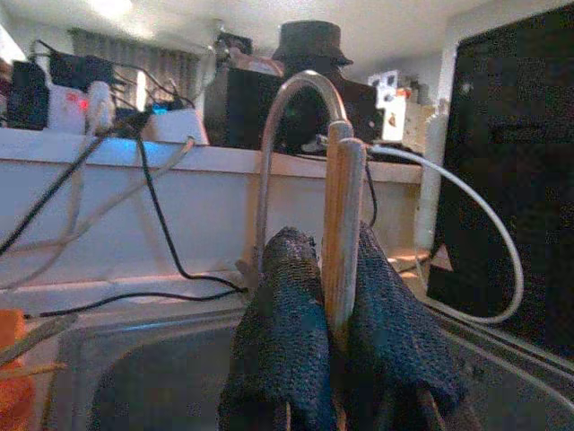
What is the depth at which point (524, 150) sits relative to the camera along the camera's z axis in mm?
490

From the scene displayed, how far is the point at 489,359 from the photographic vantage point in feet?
1.565

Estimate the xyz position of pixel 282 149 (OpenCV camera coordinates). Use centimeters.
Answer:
(-1.5, -11.2, 59.5)

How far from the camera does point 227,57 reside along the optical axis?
664 mm

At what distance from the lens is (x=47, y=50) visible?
0.465 metres

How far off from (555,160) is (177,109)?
499 millimetres

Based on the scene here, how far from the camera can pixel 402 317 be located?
0.062 meters

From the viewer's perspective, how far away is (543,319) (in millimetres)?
485

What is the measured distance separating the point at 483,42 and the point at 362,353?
614 mm

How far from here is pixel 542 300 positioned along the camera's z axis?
48.4 cm

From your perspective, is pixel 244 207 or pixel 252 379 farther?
pixel 244 207

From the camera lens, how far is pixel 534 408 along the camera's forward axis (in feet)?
1.388

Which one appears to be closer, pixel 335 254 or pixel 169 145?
pixel 335 254

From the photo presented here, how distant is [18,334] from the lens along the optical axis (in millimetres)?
322

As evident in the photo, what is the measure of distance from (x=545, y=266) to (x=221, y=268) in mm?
463

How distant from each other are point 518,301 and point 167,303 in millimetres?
483

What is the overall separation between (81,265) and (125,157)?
15.7 cm

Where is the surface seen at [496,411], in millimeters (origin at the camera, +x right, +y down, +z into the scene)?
(265, 250, 462)

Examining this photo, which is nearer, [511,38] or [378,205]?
[511,38]

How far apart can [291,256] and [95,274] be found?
498 mm

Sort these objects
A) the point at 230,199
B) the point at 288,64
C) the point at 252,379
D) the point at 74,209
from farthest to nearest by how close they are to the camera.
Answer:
the point at 288,64 > the point at 230,199 > the point at 74,209 > the point at 252,379

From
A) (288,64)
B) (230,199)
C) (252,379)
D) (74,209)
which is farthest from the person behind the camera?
(288,64)

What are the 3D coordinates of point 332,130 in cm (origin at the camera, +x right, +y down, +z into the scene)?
(0.9, -1.8, 7.5)
